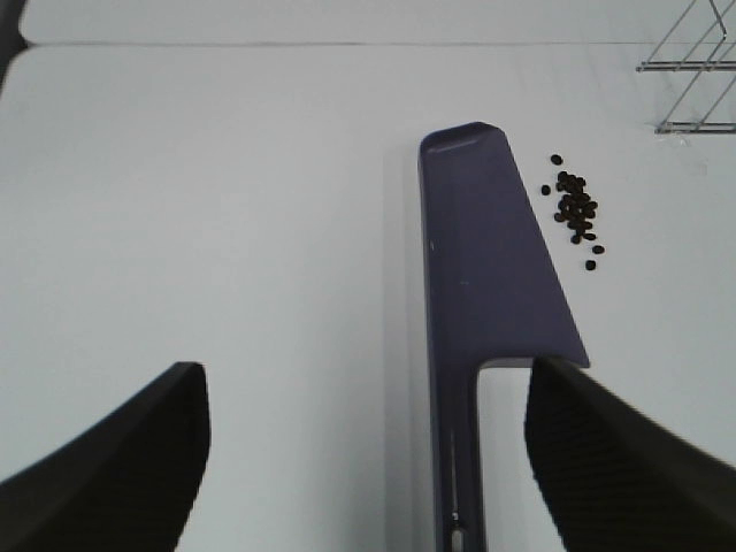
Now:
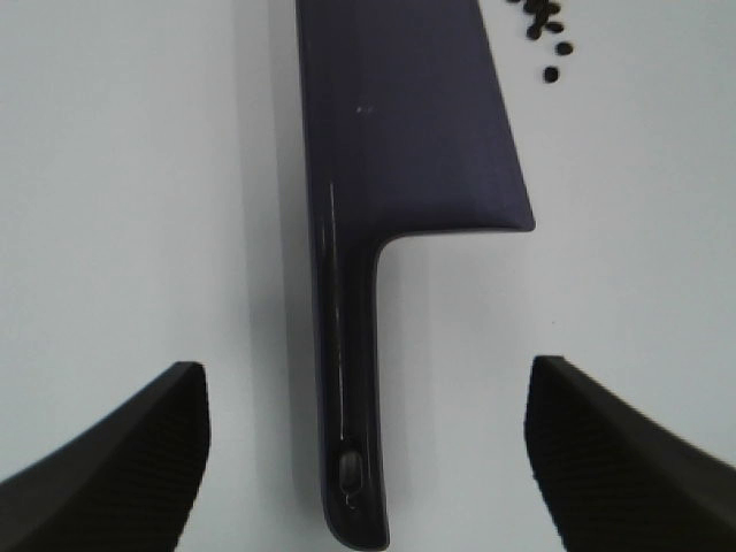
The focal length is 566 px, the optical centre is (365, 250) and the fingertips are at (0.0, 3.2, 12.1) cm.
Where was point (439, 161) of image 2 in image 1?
[517, 319]
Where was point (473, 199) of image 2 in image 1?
[541, 339]
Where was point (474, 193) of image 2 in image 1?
[542, 335]
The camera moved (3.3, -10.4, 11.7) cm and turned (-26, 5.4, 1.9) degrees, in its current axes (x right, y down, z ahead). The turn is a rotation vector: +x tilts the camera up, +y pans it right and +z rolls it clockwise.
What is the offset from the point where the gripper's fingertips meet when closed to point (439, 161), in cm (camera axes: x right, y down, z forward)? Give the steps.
In image 1: (517, 319)
Lens distortion: small
With the camera's turn undone = (517, 319) rotated by (26, -5.4, -1.9) degrees = (464, 51)
Parallax in y = 51 - 161 = -110 px
Pixels from centre = 51 - 250 = -199 px
Depth = (focal length × move down - pixels from centre × move ahead) / parallax = (566 × (-10.4) - (-199) × 11.7) / (-110) = (-5886.4 - (-2328.3)) / (-110) = -3558.1 / (-110) = 32.3 cm
Right of the camera = (x - centre x) × depth / focal length = (439 - 365) × 32.3 / 566 = 4.2 cm
Down from the camera = (y - centre y) × depth / focal length = (161 - 250) × 32.3 / 566 = -5.1 cm
From the fingertips = (right, down, depth) - fingertips = (4.2, -5.1, 32.3) - (0.0, 3.2, 12.1) = (4.2, -8.3, 20.2) cm
Would the fingertips close on that exact spot? no
